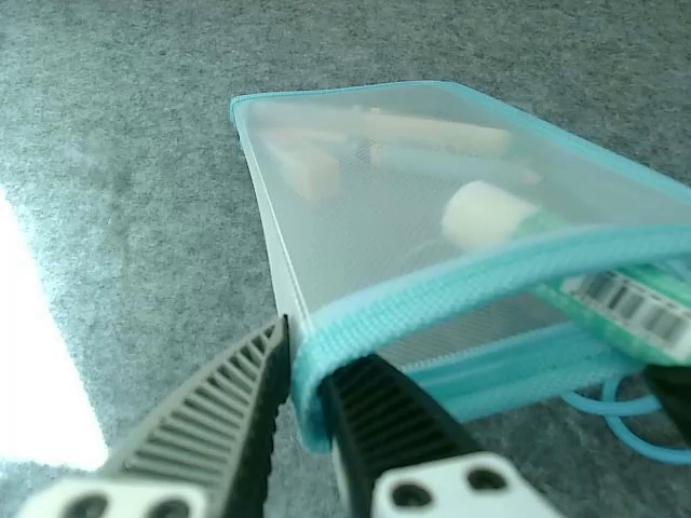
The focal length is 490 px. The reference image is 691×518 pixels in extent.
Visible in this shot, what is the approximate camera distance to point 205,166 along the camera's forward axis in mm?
257

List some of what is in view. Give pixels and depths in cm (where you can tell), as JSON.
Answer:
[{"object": "small eraser", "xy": [307, 166], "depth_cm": 23.8}, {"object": "mesh", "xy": [368, 226]}]

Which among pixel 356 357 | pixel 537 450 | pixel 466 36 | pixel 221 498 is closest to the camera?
pixel 221 498

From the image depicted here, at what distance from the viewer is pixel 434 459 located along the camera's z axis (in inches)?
3.15

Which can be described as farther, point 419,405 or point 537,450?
point 537,450

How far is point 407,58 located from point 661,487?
25.0 centimetres

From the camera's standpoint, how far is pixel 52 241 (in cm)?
23.8

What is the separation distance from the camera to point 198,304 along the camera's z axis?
22.2cm

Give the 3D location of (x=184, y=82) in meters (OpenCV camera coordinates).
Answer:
(-0.094, -0.104, 0.284)

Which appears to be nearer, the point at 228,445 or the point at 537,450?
the point at 228,445

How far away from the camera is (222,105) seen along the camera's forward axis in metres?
0.28

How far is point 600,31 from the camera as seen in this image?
296 millimetres

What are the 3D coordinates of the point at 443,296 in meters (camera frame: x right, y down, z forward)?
(0.023, 0.008, 0.113)

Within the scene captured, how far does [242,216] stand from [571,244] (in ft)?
0.55

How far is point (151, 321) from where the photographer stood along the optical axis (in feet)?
0.72

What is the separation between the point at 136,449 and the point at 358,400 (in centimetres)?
4.1

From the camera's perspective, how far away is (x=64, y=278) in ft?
0.75

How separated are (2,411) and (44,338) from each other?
0.03 meters
